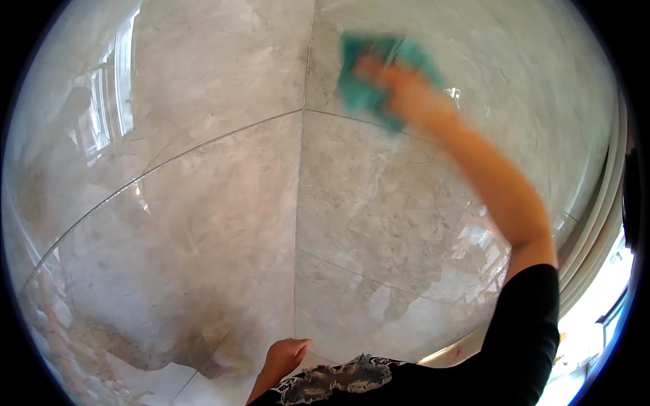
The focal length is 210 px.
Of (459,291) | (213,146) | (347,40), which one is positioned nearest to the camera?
(213,146)

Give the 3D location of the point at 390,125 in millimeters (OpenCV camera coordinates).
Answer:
(118, -128, 324)

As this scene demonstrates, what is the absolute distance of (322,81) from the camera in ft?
1.106

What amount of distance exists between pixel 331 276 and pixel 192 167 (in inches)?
20.37

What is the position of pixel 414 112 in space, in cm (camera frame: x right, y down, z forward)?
(14.0, -13.2, 26.8)

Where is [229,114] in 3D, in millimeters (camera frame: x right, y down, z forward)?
(-113, -106, 222)

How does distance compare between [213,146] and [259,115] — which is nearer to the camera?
[213,146]

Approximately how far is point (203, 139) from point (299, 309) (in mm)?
854

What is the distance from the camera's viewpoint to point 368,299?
58.9 cm

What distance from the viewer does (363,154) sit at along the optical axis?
1.245 feet

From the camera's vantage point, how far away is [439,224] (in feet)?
1.233

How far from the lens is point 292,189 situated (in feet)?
1.521

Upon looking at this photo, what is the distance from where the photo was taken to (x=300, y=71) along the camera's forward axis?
32.2 centimetres

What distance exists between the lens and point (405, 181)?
1.208ft

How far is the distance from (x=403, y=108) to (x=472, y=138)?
4.51 inches

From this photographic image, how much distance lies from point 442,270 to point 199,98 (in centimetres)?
56.3

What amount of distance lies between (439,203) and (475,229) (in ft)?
0.340

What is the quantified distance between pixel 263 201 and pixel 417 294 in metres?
0.473

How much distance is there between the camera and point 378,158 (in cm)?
36.8

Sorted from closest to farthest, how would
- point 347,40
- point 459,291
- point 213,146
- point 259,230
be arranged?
point 213,146
point 347,40
point 259,230
point 459,291

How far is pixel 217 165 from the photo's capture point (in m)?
0.236

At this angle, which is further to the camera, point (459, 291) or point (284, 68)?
point (459, 291)

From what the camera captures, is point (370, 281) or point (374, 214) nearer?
point (374, 214)
